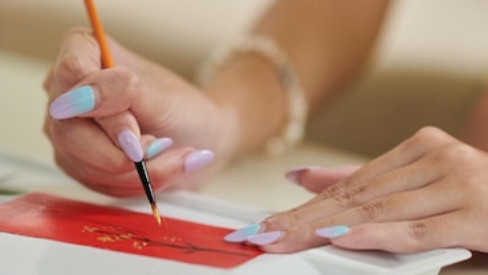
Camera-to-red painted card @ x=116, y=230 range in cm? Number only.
66.8
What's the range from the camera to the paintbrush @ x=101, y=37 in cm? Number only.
71.2
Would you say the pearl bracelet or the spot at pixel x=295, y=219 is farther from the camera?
pearl bracelet
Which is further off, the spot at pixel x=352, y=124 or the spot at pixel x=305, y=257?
spot at pixel x=352, y=124
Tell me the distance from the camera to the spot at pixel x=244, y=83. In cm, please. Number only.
84.7
